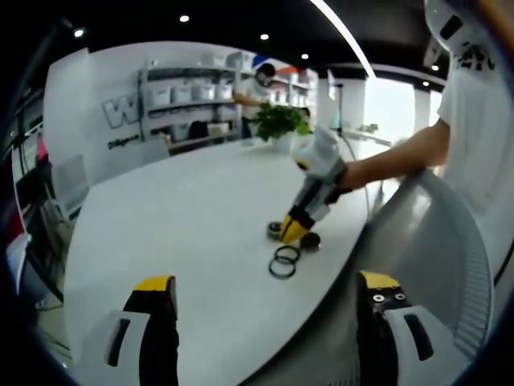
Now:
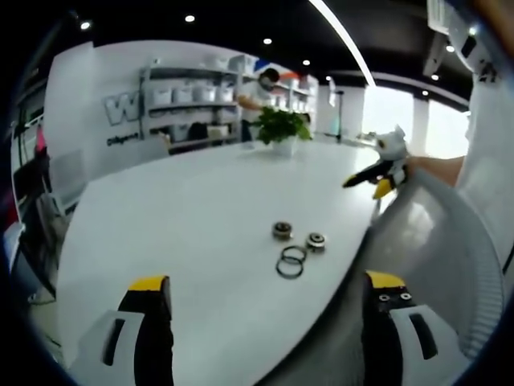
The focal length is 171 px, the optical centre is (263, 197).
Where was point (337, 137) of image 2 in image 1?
[338, 130]
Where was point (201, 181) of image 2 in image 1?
[200, 181]
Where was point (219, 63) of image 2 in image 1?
[217, 61]
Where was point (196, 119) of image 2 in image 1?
[196, 118]
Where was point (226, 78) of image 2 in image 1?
[224, 75]
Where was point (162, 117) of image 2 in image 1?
[162, 117]
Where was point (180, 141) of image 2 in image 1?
[181, 141]
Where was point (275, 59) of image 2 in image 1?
[273, 54]
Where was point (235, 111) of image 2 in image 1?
[235, 108]
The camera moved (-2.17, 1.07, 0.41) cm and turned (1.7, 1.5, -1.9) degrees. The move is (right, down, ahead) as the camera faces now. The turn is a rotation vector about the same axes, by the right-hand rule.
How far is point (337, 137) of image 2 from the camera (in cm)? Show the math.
In image 1: (338, 130)
Lens distortion: too large to triangulate
Depth ≈ 205.5 cm
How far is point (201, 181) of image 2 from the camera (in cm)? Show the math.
In image 1: (200, 181)
Lens distortion: small
With the camera's turn undone = (200, 181) rotated by (-1.7, -1.5, 1.9) degrees = (196, 184)
Disparity in x = 196 − 201 = -5 px, too small to triangulate
Depth ≈ 60.8 cm
